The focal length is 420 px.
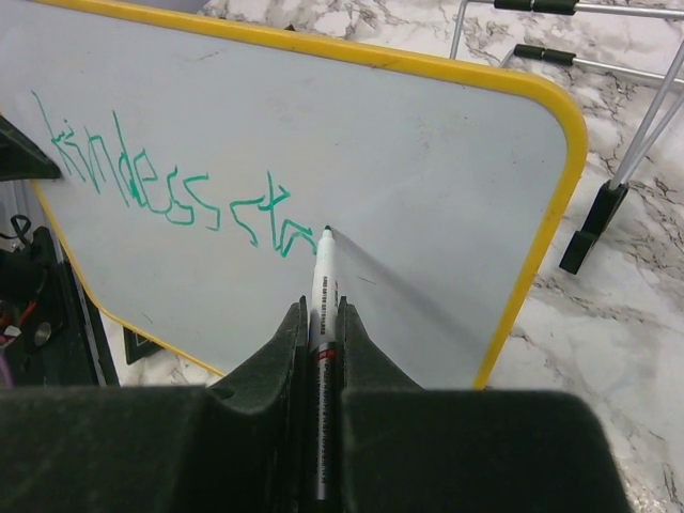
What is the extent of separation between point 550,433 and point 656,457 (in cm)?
30.1

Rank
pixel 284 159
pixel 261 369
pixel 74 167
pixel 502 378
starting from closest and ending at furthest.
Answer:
1. pixel 261 369
2. pixel 284 159
3. pixel 74 167
4. pixel 502 378

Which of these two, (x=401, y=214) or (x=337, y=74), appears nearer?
(x=337, y=74)

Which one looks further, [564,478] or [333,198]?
[333,198]

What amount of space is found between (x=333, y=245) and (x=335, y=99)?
6.2 cm

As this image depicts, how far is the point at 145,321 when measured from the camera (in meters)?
0.365

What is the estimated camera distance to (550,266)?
32.1 centimetres

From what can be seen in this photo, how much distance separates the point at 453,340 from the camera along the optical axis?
20.7 centimetres

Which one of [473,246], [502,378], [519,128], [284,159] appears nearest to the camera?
[519,128]

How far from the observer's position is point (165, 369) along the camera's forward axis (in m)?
0.440

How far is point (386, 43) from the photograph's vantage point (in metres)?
0.479

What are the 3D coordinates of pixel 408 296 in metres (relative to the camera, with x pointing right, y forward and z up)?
(0.031, 0.205, -0.018)

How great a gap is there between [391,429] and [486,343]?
176 millimetres

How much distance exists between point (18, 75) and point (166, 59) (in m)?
0.129

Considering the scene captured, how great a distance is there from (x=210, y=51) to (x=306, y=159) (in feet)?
0.200

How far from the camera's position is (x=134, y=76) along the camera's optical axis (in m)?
0.207

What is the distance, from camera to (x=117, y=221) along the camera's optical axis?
294 mm

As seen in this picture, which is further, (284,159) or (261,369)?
(284,159)

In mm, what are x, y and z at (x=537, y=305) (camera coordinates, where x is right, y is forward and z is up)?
(145, 315, -35)

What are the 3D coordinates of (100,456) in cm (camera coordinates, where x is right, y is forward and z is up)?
(-2.0, 3.5, -1.7)

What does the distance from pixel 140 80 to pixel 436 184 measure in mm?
155

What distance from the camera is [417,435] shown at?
0.036 metres

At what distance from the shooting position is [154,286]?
32.2cm
